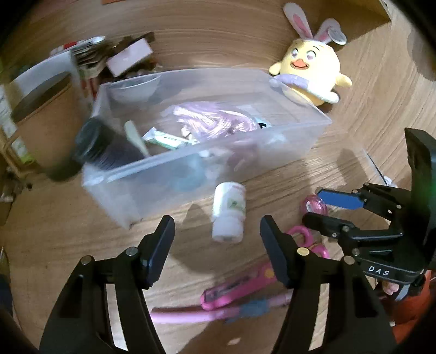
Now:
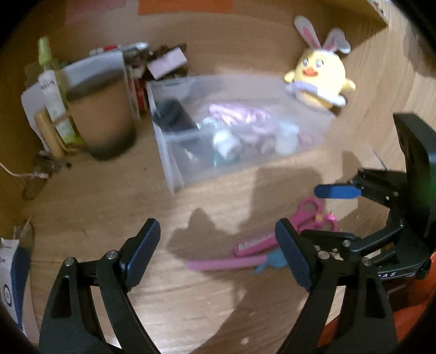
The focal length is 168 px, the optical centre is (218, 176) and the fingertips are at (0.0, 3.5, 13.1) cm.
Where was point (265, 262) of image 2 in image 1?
[237, 314]
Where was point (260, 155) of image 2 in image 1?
[236, 173]
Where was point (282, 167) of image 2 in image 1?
[265, 184]
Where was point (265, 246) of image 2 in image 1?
[237, 295]
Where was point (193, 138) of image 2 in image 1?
[133, 172]
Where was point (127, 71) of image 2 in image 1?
[80, 72]
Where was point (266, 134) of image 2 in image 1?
[242, 148]
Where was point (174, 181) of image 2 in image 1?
[126, 216]
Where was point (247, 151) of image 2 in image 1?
[217, 171]
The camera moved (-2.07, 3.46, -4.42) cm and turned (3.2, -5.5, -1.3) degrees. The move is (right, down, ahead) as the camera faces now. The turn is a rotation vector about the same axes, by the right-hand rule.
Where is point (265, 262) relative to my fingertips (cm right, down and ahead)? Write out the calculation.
Same point in image 1: (237, 314)
Lens distortion: too large to triangulate
Depth: about 13.4 cm
Right of the camera: about 4.3 cm
Down from the camera: about 7.8 cm
From the fingertips = (right, down, depth) - fingertips = (4.3, 7.8, 13.4) - (0.0, 3.5, 13.1) = (4.3, 4.3, 0.3) cm
Would closing now pinch that exact spot? no
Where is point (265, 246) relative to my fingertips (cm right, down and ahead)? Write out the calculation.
Same point in image 1: (237, 295)
Lens distortion: too large to triangulate
Depth: about 14.5 cm
Right of the camera: about 4.5 cm
Down from the camera: about 6.6 cm
From the fingertips = (right, down, depth) - fingertips = (4.5, 6.6, 14.5) - (0.0, 3.5, 13.1) = (4.5, 3.1, 1.4) cm
Would closing now pinch that exact spot? no
